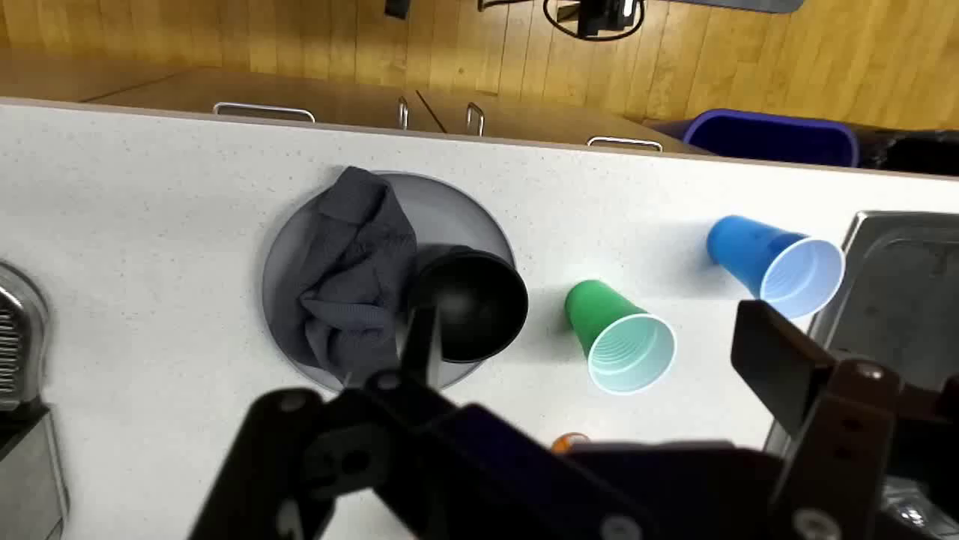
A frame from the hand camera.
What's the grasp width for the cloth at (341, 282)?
~11.7 cm
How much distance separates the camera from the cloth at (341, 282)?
~52.0 cm
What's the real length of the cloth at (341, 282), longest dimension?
~20.7 cm
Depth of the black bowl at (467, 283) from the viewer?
~56.7 cm
